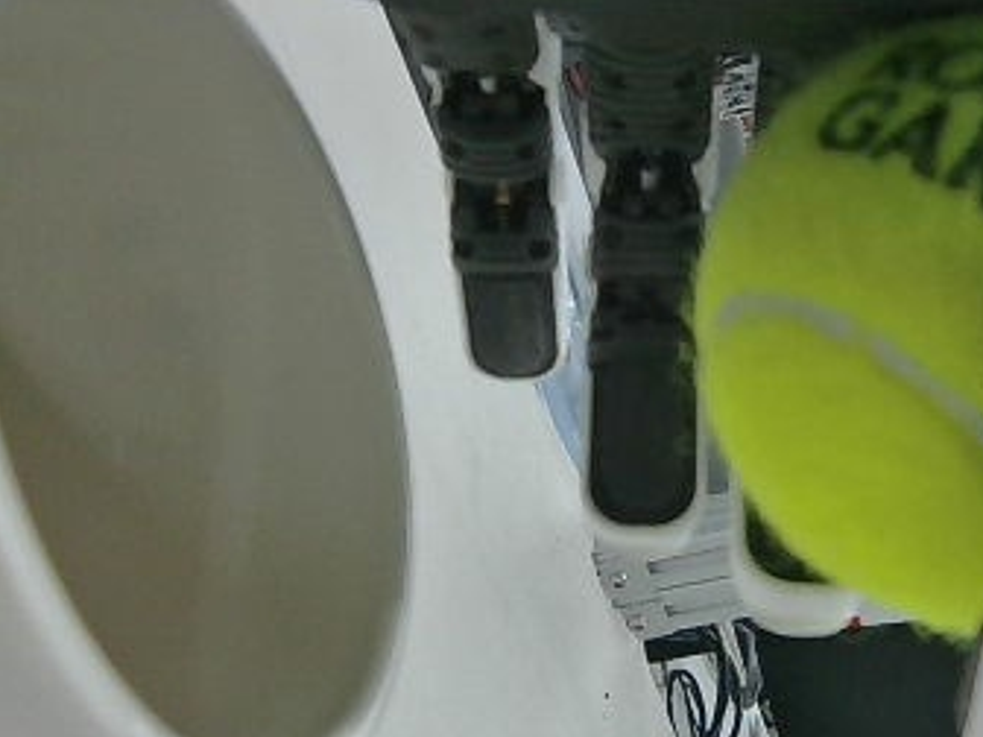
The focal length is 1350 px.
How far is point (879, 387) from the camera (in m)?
0.098
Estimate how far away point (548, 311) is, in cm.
19.5
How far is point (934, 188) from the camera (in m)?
0.091
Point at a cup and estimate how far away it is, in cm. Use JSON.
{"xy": [95, 419], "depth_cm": 16.1}
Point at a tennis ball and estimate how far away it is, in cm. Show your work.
Pixel: (884, 364)
Endpoints: (839, 581), (862, 47)
Span in the image = sqrt((862 - 839)^2 + (581 - 47)^2) = 534 px
True span ≈ 4.1 cm
Distance from the camera = focal length * true span / span in the image = 1350 * 4.1 / 534 = 10.4 cm
